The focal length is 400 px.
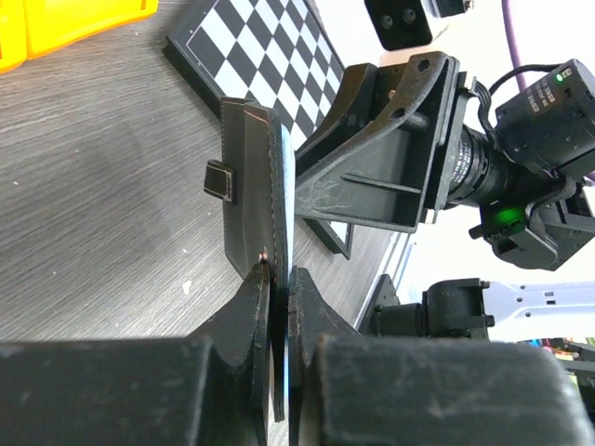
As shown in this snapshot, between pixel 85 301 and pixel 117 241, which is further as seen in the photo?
pixel 117 241

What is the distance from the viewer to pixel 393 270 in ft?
2.231

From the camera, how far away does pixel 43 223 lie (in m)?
0.220

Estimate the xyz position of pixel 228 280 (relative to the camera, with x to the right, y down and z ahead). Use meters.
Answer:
(-0.059, 0.048, 0.338)

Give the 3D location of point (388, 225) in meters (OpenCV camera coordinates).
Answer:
(0.050, 0.001, 0.226)

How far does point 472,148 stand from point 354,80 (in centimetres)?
9.0

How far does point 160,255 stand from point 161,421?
10.51 inches

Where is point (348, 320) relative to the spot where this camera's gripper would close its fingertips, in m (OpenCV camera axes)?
(0.071, 0.103, 0.356)

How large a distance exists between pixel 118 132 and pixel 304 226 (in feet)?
0.782

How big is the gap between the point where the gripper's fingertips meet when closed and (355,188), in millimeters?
89

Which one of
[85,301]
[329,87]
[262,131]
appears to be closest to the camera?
[262,131]

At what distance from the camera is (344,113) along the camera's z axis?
24.6cm

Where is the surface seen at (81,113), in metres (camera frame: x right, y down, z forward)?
(-0.140, -0.071, 0.255)

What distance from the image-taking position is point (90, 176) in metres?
0.251

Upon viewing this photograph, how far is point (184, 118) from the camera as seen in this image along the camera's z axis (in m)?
0.335

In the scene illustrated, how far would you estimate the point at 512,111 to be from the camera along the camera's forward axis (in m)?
0.269

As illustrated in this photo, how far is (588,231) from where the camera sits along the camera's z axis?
303 mm

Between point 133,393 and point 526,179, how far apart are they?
1.089ft

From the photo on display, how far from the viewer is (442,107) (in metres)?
0.224

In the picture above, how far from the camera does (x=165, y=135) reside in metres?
0.313

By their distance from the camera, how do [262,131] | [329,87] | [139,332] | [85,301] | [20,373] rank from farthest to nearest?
[329,87] → [139,332] → [85,301] → [262,131] → [20,373]

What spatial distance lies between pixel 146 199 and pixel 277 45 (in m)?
0.271

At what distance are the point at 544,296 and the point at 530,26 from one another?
15.62 inches

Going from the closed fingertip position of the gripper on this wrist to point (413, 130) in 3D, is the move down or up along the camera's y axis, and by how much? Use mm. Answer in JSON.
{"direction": "up", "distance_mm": 71}

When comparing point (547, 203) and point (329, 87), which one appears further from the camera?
point (329, 87)

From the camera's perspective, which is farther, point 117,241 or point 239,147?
point 117,241

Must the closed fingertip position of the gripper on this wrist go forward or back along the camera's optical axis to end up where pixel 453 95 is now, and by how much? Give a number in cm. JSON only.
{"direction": "forward", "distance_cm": 7.9}
